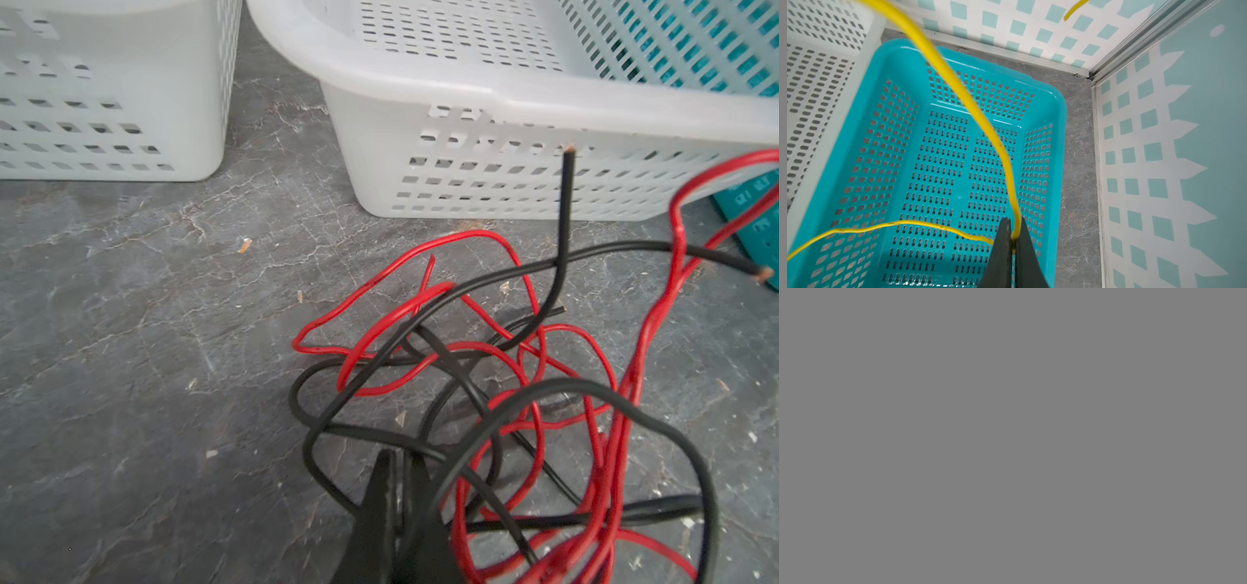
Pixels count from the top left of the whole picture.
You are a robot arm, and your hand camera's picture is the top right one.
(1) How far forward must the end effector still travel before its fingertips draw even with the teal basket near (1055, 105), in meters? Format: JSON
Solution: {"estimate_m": 0.191}
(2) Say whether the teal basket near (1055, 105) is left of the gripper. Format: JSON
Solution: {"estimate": false}
